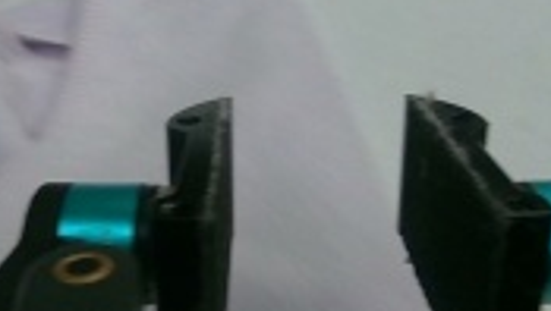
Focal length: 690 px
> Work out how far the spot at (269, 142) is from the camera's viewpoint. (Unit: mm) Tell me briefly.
In this image, the depth of the spot at (269, 142) is roughly 217 mm.
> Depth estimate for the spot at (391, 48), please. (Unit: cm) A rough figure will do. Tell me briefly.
In camera coordinates, the spot at (391, 48) has a depth of 25 cm.
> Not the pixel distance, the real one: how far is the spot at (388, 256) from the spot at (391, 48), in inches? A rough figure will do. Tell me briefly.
The distance of the spot at (388, 256) from the spot at (391, 48) is about 3 in.
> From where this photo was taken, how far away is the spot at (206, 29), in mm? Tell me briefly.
From where the picture was taken, the spot at (206, 29) is about 237 mm away.
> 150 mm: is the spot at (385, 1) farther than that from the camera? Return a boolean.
True
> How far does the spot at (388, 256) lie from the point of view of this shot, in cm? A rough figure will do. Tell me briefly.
The z-distance from the camera to the spot at (388, 256) is 20 cm.
